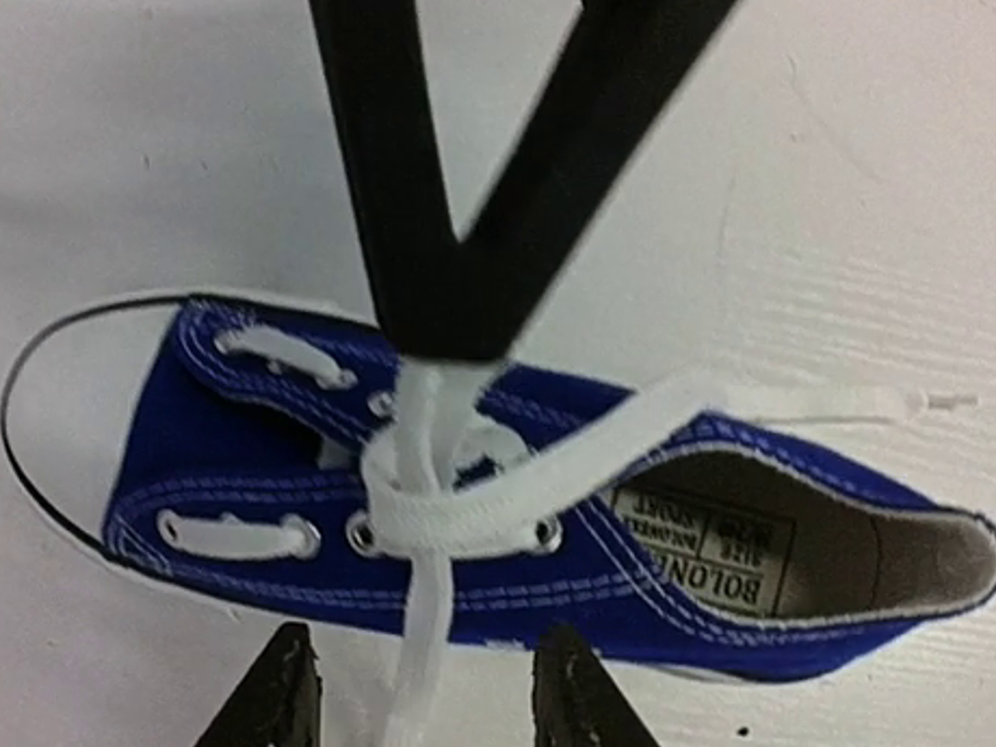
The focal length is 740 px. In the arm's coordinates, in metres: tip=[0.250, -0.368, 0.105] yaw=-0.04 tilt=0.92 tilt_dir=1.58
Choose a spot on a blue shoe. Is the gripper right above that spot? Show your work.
Blue shoe: at (743, 553)
Where the gripper would land: (454, 639)
Offset right in the image ≈ 0.073 m
Offset up in the image ≈ 0.017 m
Image right, in the arm's axes = (cos(yaw), sin(yaw)) = (cos(-0.04), sin(-0.04)) = (0.999, -0.040)
Image up, in the arm's axes = (-sin(yaw), cos(yaw)) = (0.040, 0.999)
Move = offset right · image right + offset up · image up = 0.073 · (0.999, -0.040) + 0.017 · (0.040, 0.999) = (0.074, 0.014) m
New position = tip + move = (0.250, -0.368) + (0.074, 0.014) = (0.324, -0.354) m
Distance to move = √(0.074² + 0.014²) = 0.075 m
Lined up (within 0.02 m)? 0.075 ≥ 0.02, so no
